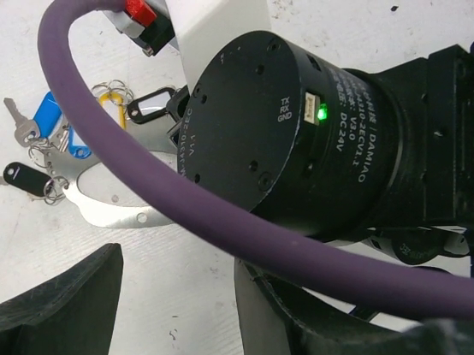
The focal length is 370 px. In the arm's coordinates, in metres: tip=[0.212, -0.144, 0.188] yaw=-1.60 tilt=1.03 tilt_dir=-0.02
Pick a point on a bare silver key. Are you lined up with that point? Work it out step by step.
Bare silver key: pixel (24, 136)
Where the gripper would land if lowered straight down: (190, 259)
Offset right in the image ~ -0.154 m
Offset up in the image ~ 0.113 m
Image right, in the arm's axes = (cos(yaw), sin(yaw)) = (cos(-1.60), sin(-1.60)) = (-0.029, -1.000)
Image up, in the arm's axes = (-sin(yaw), cos(yaw)) = (1.000, -0.029)
Move = offset right * image right + offset up * image up = -0.154 * (-0.029, -1.000) + 0.113 * (1.000, -0.029) = (0.117, 0.151) m
Goal = tip + move = (0.212, -0.144) + (0.117, 0.151) = (0.329, 0.007) m
Length of the move = sqrt(0.117**2 + 0.151**2) = 0.191 m
Lined up (within 0.02 m)? 0.191 >= 0.02, so no
